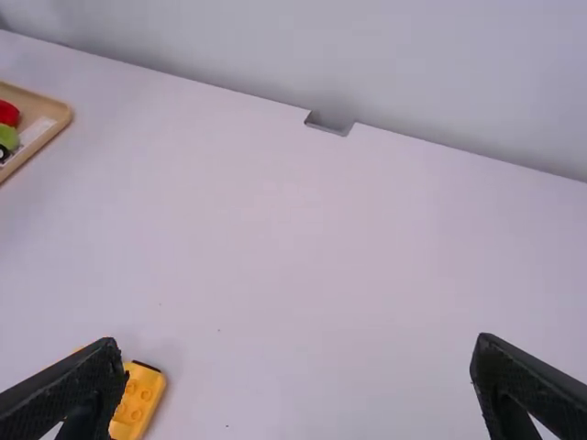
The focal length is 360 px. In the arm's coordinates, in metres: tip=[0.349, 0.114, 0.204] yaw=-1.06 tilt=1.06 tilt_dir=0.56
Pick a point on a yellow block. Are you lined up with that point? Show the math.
Yellow block: at (145, 385)
Going straight down, the gripper lands at: (323, 433)
Error right in the picture ≈ -0.150 m
Error up in the picture ≈ 0.035 m
Picture right, in the arm's axes = (cos(yaw), sin(yaw)) = (cos(-1.06), sin(-1.06)) = (0.489, -0.872)
Picture up, in the arm's axes = (-sin(yaw), cos(yaw)) = (0.872, 0.489)
Move = error right × picture right + error up × picture up = -0.150 × (0.489, -0.872) + 0.035 × (0.872, 0.489) = (-0.043, 0.148) m
New position = tip + move = (0.349, 0.114) + (-0.043, 0.148) = (0.306, 0.262) m
Length of the move = √((-0.043)² + 0.148²) = 0.154 m
Lined up (within 0.02 m)? 0.154 ≥ 0.02, so no
